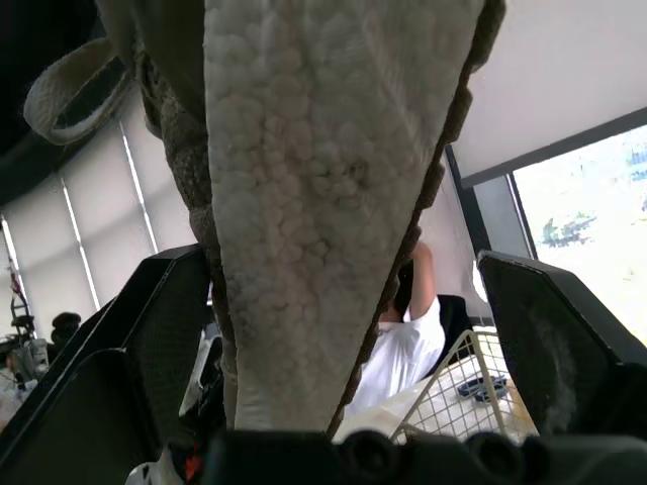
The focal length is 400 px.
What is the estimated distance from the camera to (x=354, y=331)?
10.0 cm

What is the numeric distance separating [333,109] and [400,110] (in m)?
0.013

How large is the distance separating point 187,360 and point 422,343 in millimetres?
1011

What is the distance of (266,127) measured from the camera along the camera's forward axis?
2.80 inches

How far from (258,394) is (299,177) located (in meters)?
0.058

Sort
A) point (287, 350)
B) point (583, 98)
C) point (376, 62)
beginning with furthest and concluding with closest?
point (583, 98) → point (287, 350) → point (376, 62)

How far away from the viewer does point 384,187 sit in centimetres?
8.0

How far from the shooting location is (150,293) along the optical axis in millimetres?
71

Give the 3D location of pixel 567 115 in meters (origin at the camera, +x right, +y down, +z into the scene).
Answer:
(0.574, -0.292, 0.912)

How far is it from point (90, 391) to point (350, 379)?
0.068 m

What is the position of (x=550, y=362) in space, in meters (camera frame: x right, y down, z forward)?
(0.044, 0.023, 0.075)

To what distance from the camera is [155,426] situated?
71mm

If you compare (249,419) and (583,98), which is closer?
(249,419)

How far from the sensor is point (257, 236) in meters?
0.081

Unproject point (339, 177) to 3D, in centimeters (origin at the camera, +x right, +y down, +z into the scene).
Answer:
(0.3, -1.2, 7.7)

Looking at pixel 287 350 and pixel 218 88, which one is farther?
pixel 287 350

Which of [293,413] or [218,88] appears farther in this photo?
[293,413]

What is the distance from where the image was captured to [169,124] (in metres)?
0.089

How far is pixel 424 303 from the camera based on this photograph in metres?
1.060

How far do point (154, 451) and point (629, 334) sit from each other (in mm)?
86

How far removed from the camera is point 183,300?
80 millimetres

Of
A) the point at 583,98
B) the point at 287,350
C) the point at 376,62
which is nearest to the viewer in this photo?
the point at 376,62
